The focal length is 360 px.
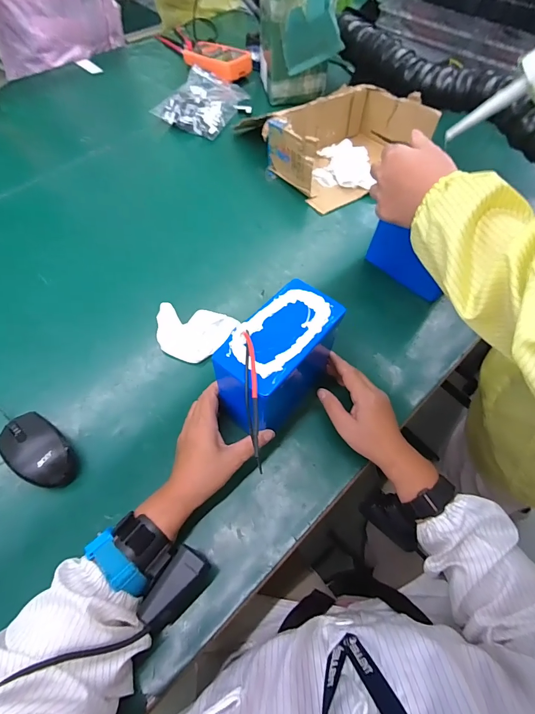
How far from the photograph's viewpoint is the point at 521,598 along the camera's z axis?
12.96 inches

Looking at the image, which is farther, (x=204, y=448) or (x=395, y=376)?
(x=395, y=376)

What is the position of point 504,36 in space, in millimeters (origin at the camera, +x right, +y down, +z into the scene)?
(523, -706, 796)

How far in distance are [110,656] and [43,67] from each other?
1274mm

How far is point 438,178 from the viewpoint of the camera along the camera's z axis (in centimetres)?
37.3

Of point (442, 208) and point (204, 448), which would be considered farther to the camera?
point (204, 448)

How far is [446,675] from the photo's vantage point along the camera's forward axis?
9.87 inches

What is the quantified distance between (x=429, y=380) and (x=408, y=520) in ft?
0.653

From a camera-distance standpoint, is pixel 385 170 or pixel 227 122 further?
pixel 227 122

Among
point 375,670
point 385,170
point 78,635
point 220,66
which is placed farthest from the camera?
point 220,66

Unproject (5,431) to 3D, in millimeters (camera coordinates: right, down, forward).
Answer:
(-323, 92, 444)

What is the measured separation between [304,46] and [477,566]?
0.928m

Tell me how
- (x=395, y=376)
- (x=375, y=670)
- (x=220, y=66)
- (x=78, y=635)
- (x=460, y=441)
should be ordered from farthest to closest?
(x=220, y=66)
(x=460, y=441)
(x=395, y=376)
(x=78, y=635)
(x=375, y=670)

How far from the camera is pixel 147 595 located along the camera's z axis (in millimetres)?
341

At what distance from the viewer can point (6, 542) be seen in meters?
0.401

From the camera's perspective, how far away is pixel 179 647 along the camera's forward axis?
351mm

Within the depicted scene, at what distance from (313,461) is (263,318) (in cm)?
19.6

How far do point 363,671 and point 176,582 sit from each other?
174mm

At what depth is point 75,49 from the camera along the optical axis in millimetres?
955

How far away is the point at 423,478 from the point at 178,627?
0.297 meters

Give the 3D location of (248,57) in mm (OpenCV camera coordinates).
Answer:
(-48, -758, 913)

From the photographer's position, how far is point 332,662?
11.35 inches

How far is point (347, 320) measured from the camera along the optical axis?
59.2cm
